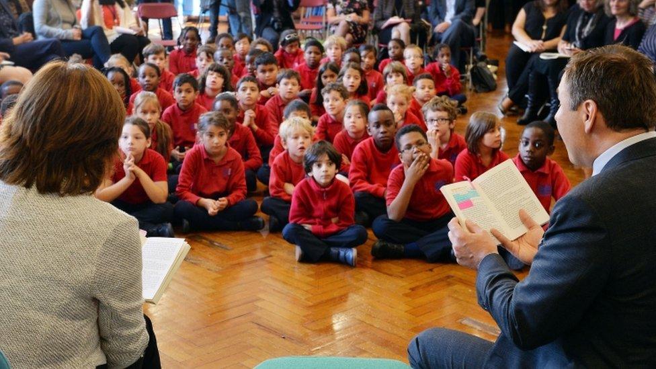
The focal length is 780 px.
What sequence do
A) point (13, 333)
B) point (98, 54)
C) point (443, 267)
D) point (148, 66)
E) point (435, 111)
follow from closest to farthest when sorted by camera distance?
point (13, 333) → point (443, 267) → point (435, 111) → point (148, 66) → point (98, 54)

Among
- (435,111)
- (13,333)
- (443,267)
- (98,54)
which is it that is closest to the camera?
(13,333)

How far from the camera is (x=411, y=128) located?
373 cm

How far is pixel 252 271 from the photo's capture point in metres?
3.45

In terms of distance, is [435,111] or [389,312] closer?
[389,312]

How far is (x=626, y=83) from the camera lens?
1.47 m

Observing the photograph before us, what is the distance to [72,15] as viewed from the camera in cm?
728

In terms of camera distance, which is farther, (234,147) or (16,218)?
(234,147)

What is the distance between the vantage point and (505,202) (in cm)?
223

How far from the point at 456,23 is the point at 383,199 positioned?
3925 mm

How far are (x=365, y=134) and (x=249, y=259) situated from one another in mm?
1311

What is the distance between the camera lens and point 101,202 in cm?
153

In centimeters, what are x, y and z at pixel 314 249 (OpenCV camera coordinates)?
(-6, 29, 355)

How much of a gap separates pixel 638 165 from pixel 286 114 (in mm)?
3505

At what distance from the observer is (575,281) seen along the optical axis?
1.39 metres

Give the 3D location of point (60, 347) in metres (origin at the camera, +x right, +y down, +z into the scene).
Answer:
(-0.50, 0.31, 1.47)

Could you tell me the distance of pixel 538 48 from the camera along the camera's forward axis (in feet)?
20.8

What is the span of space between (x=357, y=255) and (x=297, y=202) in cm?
38

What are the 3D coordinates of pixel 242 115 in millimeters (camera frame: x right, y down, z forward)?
(-574, -459, 5242)

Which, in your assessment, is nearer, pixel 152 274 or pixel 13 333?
pixel 13 333

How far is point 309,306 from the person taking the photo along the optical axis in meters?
3.06

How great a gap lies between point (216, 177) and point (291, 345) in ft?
5.32

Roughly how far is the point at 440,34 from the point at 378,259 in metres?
4.71
